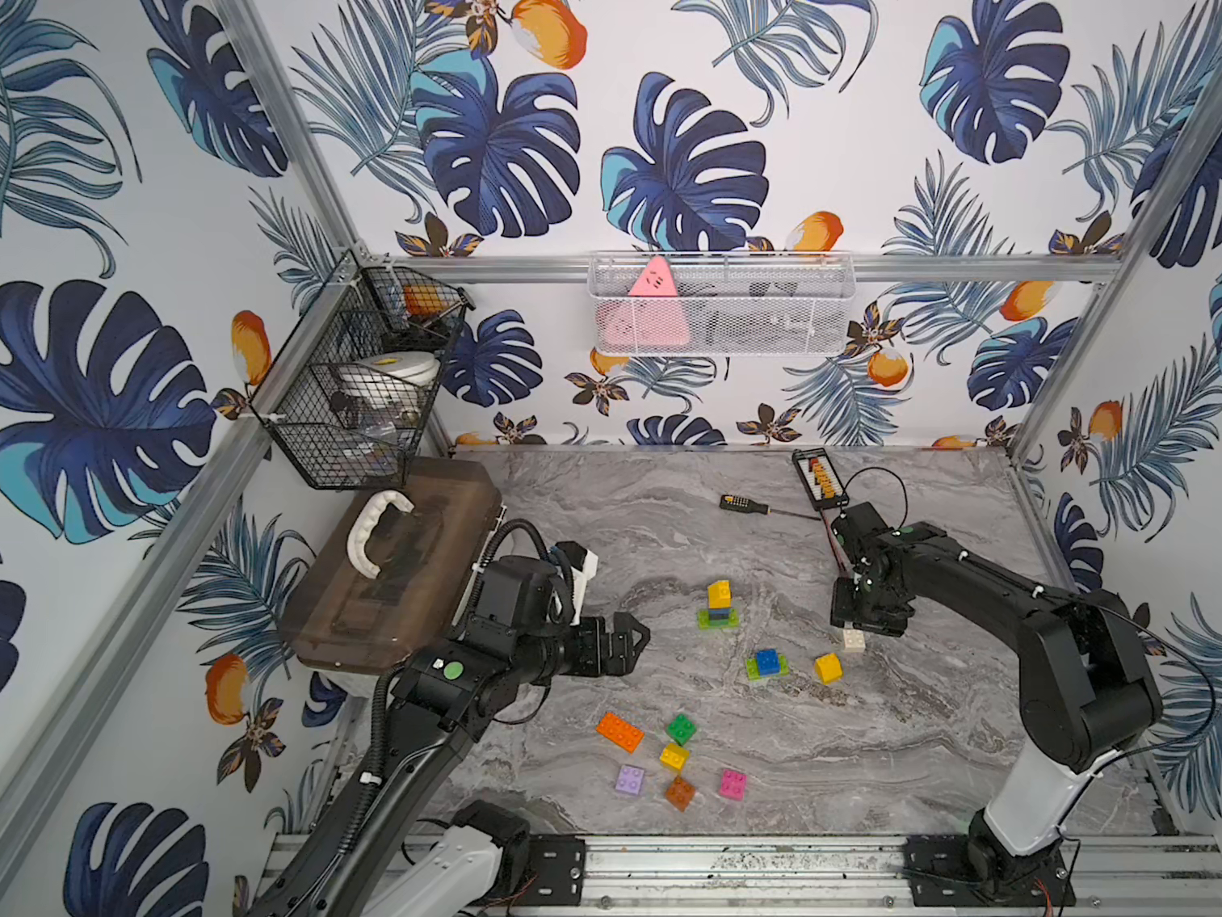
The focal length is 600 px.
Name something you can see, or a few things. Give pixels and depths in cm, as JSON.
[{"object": "lime long base lego brick", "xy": [715, 617], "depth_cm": 98.4}, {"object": "yellow small lego brick", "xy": [720, 595], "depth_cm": 91.7}, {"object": "pink square lego brick", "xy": [733, 784], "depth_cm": 81.7}, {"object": "black screwdriver bit case", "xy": [818, 474], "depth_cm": 116.8}, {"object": "brown square lego brick", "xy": [680, 792], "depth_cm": 81.3}, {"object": "white object in basket", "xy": [384, 380], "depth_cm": 80.8}]
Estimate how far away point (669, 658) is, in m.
0.95
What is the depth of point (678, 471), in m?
1.20
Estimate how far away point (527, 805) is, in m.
0.81
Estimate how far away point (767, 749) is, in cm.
86.0
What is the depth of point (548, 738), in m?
0.87
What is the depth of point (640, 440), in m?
1.26
